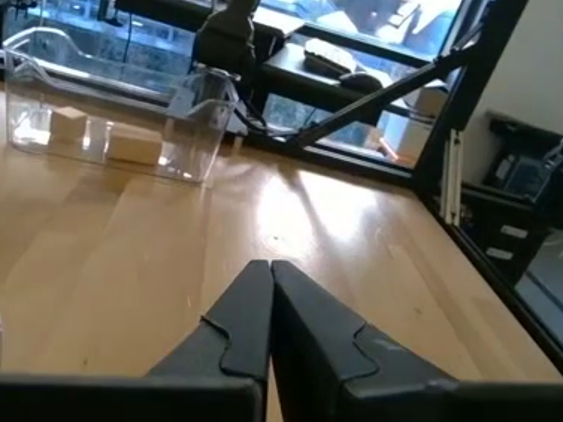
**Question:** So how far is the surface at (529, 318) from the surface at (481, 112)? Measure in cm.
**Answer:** Best guess: 326.8cm.

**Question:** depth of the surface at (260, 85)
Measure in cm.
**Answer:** The camera is 112.1cm from the surface at (260, 85).

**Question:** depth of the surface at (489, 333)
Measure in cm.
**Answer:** About 48.8cm from the camera.

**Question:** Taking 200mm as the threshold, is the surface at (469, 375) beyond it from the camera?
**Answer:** Yes

